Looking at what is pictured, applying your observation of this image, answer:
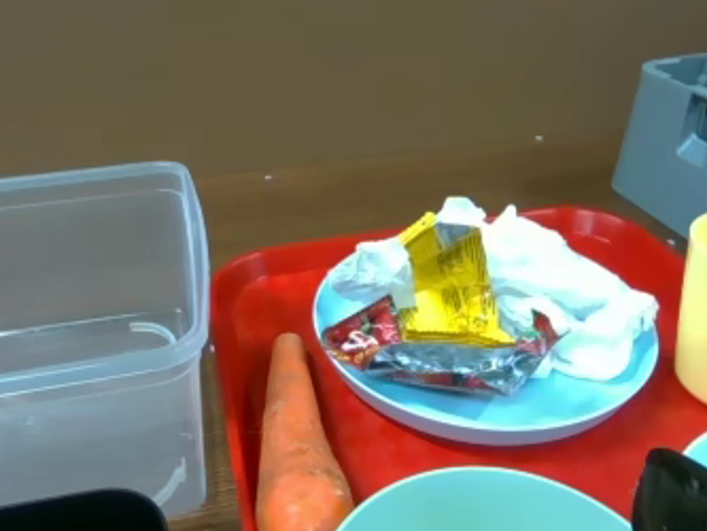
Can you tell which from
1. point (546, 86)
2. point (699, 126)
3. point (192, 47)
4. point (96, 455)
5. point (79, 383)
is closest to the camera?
point (79, 383)

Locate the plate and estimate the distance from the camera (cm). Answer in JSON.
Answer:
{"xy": [502, 417], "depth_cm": 33.6}

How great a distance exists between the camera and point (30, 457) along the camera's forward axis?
249mm

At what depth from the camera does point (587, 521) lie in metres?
0.250

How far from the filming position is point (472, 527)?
0.871 feet

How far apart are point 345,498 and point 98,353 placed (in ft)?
0.638

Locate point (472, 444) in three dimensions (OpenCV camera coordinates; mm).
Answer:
(55, 85, 334)

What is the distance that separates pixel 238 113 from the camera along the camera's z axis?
57.4 cm

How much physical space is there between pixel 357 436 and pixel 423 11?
1.259ft

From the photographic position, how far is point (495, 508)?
0.262m

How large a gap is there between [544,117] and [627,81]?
8.8 centimetres

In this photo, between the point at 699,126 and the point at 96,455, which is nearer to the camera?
the point at 96,455

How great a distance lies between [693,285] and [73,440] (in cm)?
28.3

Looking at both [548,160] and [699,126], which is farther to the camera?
[548,160]

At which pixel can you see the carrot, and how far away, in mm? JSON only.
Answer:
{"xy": [300, 451], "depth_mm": 282}

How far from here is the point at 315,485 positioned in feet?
0.868

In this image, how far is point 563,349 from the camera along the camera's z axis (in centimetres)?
35.9

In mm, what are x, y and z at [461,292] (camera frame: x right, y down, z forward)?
(54, 13, 355)

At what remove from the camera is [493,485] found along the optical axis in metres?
0.259
